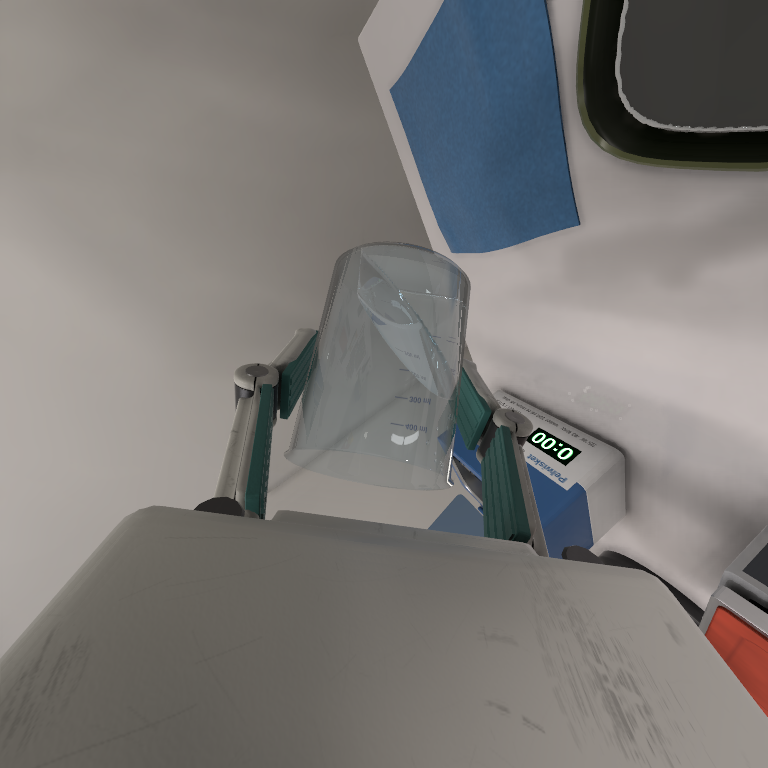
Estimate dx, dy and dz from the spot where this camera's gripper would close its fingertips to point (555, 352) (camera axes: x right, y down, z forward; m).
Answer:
(0.153, -0.022, 0.095)

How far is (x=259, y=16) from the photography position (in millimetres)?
642

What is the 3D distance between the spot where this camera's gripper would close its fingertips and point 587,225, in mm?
150

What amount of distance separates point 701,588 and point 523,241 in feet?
1.26

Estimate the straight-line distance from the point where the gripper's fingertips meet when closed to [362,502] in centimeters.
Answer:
76.4

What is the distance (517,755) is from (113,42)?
3.382 ft

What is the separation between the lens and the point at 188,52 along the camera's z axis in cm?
61.9

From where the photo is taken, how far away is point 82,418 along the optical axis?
76.6 cm

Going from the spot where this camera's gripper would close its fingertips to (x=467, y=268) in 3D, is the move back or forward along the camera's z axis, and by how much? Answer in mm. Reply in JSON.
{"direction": "forward", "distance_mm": 128}

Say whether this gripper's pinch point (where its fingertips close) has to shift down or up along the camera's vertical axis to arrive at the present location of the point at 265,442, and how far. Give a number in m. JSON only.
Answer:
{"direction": "down", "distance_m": 0.023}

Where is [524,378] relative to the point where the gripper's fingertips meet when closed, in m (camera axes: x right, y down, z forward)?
(0.157, 0.000, 0.162)

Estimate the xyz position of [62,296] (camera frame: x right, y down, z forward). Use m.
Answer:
(-0.721, -0.196, 0.670)

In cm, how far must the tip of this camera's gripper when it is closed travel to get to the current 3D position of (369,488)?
77.4

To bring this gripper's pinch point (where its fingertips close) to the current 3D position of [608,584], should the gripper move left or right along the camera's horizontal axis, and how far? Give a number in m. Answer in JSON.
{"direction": "right", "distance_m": 0.038}

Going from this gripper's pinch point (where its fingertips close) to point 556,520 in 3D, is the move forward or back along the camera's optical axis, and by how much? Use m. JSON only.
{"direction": "forward", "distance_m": 0.084}

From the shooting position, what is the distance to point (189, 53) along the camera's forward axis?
24.39 inches

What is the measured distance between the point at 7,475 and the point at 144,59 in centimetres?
99.9

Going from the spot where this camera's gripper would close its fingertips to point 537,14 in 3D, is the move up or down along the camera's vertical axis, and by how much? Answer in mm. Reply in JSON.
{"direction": "up", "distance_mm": 166}

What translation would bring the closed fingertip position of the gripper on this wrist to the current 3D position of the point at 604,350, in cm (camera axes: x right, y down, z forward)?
(16.4, -1.9, 5.0)

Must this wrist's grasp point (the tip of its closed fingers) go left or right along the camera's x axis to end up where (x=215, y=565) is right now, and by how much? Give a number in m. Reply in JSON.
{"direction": "left", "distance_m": 0.024}
